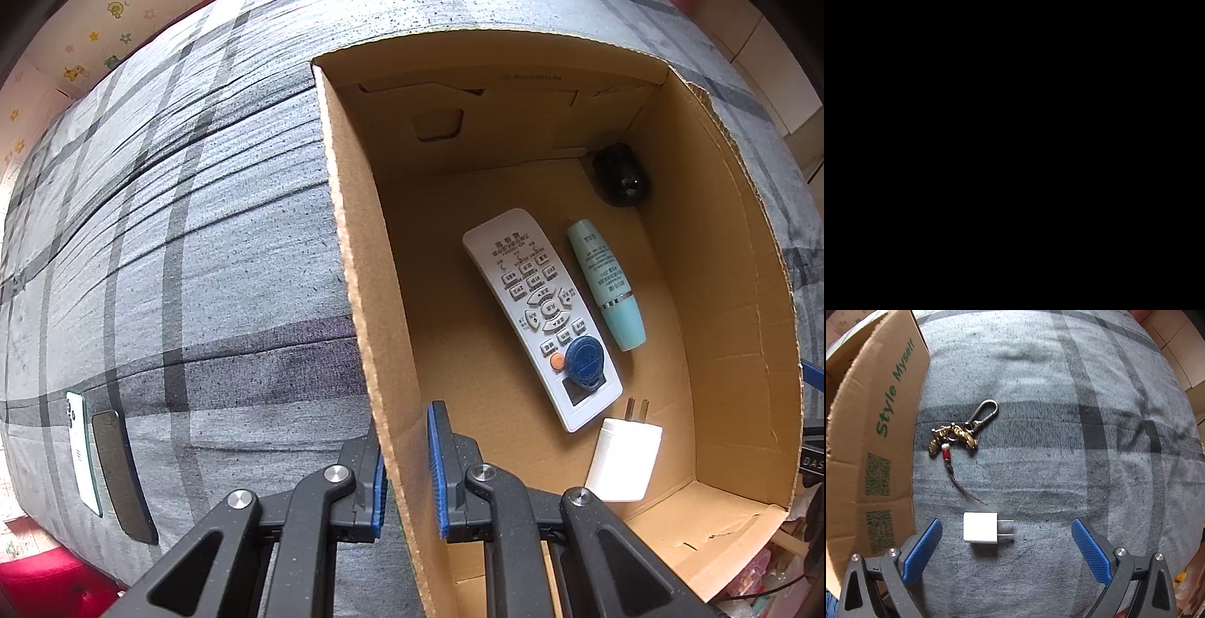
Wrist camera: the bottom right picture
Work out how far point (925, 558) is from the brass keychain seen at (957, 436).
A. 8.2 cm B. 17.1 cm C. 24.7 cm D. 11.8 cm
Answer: D.
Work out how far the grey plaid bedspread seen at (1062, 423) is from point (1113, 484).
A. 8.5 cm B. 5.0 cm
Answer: A.
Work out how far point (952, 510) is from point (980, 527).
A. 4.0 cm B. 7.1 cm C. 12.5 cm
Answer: A.
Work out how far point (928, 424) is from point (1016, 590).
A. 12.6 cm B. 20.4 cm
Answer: B.
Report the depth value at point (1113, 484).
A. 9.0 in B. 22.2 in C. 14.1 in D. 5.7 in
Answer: D.
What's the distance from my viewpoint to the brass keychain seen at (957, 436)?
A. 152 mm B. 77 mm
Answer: A.
